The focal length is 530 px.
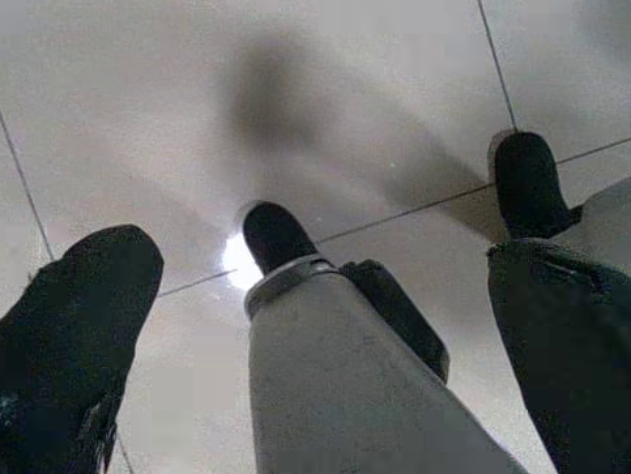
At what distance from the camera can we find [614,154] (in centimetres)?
65.1

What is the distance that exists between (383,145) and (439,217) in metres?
0.107

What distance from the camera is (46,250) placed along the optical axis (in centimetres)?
58.6

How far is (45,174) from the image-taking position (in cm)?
57.8

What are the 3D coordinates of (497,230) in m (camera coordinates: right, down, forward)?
(0.215, -0.008, 0.646)

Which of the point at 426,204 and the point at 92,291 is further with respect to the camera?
the point at 426,204

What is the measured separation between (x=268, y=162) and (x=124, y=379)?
0.535 m

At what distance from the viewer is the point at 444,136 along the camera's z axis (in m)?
0.624

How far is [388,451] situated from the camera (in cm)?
12.8

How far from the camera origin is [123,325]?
8.1 cm

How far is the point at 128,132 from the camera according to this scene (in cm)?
58.4

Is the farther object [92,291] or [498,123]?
[498,123]

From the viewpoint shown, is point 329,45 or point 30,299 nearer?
point 30,299

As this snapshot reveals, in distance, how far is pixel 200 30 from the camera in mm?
583

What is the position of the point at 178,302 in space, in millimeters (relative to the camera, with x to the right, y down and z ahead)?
(-159, 76, 613)

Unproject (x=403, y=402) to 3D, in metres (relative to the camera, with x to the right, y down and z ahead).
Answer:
(0.023, 0.043, 0.142)

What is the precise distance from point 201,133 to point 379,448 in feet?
1.688

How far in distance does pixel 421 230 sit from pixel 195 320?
0.284 m

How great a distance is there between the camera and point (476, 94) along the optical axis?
62.5 cm

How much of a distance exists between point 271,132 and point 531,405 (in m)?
0.538

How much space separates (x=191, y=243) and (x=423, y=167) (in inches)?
11.13
